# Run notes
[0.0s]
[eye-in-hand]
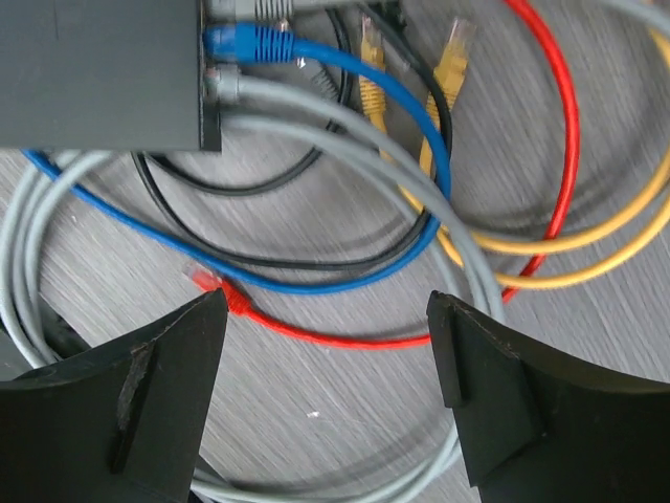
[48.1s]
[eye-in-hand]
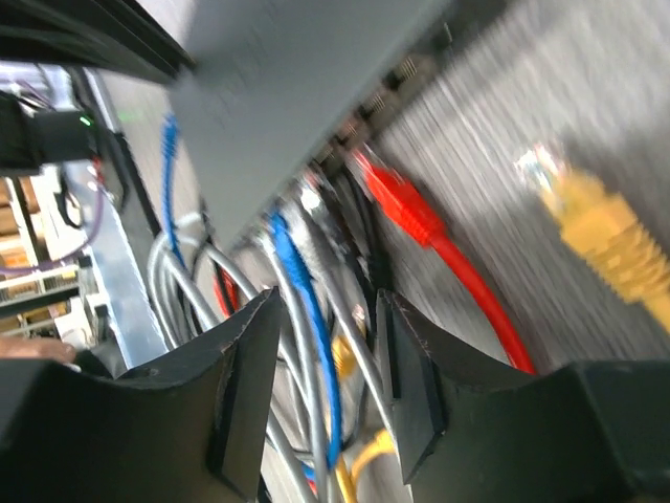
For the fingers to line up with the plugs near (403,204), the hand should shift 2.5 cm right.
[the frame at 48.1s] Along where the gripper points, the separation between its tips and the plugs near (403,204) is 1.8 cm.
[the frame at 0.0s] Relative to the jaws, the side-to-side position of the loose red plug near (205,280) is 7.5 cm left.
